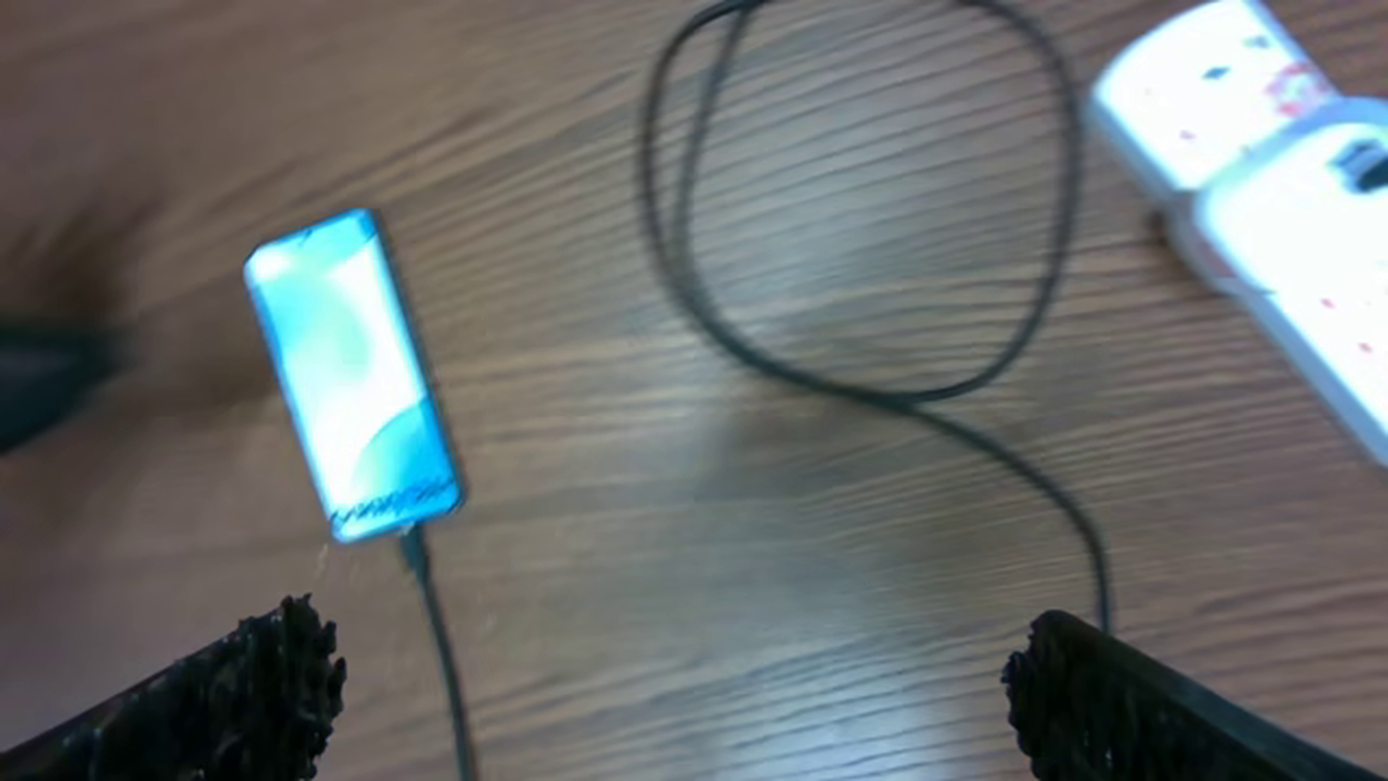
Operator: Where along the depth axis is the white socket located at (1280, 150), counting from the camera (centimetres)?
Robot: Its depth is about 24.6 centimetres.
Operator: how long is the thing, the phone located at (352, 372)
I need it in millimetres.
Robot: I'd guess 157 millimetres.
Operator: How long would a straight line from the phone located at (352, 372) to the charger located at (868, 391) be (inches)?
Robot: I get 10.0 inches.
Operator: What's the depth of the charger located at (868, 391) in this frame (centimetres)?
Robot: It's roughly 32.4 centimetres from the lens.
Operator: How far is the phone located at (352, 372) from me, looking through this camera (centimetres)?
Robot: Depth: 35.2 centimetres.
